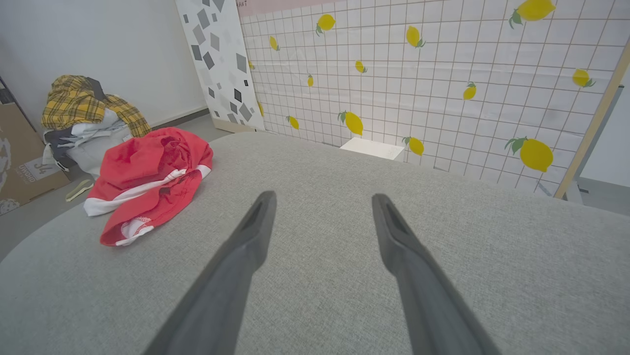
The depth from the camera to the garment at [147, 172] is 33.4 cm.
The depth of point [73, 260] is 28.4 cm.
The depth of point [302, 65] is 99.4 cm.
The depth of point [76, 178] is 143.6 cm.
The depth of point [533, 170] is 67.9 cm.
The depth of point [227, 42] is 119.9 cm.
